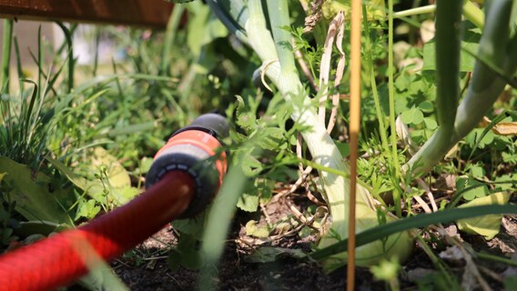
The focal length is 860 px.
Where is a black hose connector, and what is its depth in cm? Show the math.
Pixel: (195, 159)
Opposite edges: (179, 217), (210, 113)
Span in the image = √((210 - 179)² + (217 - 113)²) = 109 px
True span ≈ 5.7 cm
Distance = focal length · true span / span in the image = 860 · 5.7 / 109 = 45.0 cm
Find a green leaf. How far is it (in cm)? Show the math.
Pixel: (484, 221)
Opposite edges: (469, 233), (506, 192)
Span in the image = √((506 - 469)² + (233 - 192)²) = 55 px
True span ≈ 3.0 cm
Distance = focal length · true span / span in the image = 860 · 3.0 / 55 = 46.9 cm
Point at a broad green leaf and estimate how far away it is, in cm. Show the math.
Pixel: (96, 185)
Opposite edges: (48, 157), (137, 194)
Span in the image = √((137 - 48)² + (194 - 157)²) = 96 px
True span ≈ 6.5 cm
Distance = focal length · true span / span in the image = 860 · 6.5 / 96 = 58.2 cm
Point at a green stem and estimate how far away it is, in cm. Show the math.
Pixel: (373, 86)
Opposite edges: (362, 6), (386, 154)
Span in the image = √((386 - 362)² + (154 - 6)²) = 150 px
True span ≈ 8.2 cm
Distance = focal length · true span / span in the image = 860 · 8.2 / 150 = 47.0 cm
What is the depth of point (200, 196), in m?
0.438
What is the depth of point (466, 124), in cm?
44.8
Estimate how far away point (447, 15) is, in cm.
40.4
